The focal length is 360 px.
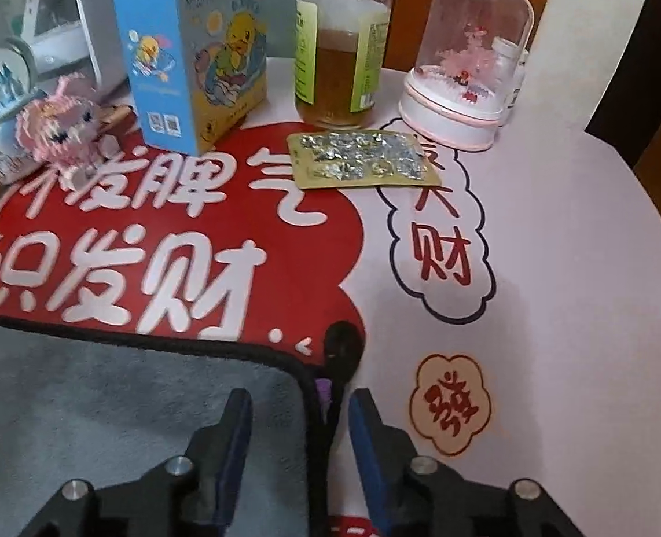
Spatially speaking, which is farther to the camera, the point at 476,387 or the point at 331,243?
the point at 331,243

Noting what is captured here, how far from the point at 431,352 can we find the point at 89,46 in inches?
16.31

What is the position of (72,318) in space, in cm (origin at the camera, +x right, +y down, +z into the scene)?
(-15.7, 2.7, 17.4)

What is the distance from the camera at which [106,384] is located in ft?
0.493

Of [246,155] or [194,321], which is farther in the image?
[246,155]

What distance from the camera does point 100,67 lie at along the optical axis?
27.6cm

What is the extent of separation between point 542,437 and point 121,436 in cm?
23.3

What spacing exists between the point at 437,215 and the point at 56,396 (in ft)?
0.908

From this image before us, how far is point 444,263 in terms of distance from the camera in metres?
0.229

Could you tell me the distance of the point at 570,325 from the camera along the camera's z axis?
21.4 cm

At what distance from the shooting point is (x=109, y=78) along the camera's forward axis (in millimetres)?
302

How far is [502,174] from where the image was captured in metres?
0.302

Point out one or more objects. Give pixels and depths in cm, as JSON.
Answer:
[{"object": "pill blister", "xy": [362, 160], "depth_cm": 27.1}]

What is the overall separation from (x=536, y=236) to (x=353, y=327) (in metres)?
0.183

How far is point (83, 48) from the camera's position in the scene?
246 mm

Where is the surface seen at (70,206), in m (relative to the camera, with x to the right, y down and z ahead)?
(-0.206, -0.056, 0.226)

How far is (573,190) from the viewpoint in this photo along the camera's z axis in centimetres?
31.5

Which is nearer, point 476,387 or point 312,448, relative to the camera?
point 312,448
